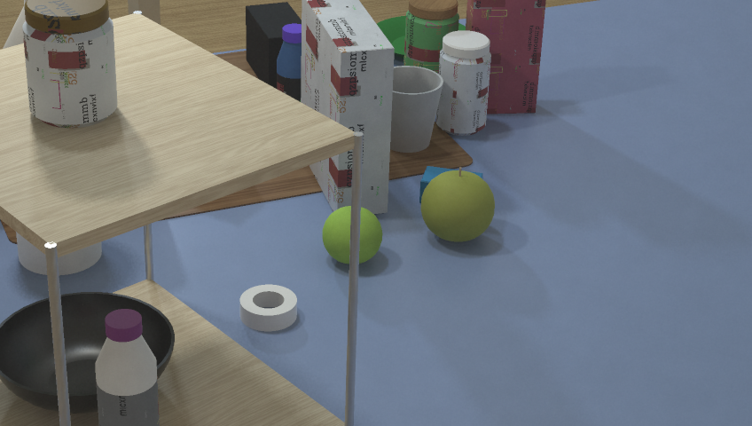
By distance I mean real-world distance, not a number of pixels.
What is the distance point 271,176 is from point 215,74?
6.93 inches

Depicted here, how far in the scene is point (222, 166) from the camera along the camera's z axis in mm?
1186

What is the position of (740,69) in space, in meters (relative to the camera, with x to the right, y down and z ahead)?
(0.509, -0.200, 2.139)

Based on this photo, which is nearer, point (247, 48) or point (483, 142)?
point (483, 142)

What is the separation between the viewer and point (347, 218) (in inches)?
63.96

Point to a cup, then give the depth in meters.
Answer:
[413, 107], 1.842 meters

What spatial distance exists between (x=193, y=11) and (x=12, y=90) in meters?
3.004

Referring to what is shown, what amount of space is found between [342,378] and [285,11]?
2.378 ft

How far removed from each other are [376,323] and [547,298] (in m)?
0.188

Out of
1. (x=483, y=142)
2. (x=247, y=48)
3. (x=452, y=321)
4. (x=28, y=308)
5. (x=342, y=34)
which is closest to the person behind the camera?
(x=28, y=308)

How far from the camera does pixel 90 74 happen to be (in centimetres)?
121.2

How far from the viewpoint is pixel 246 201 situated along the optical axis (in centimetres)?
176.3

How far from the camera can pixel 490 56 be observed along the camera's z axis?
189.6cm

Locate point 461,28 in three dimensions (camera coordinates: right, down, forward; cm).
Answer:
(12.2, -26.2, 218.7)

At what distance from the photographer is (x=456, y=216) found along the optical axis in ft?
5.440

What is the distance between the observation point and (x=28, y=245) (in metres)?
1.601

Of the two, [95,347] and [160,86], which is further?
[95,347]

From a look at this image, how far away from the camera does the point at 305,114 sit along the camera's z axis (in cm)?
127.0
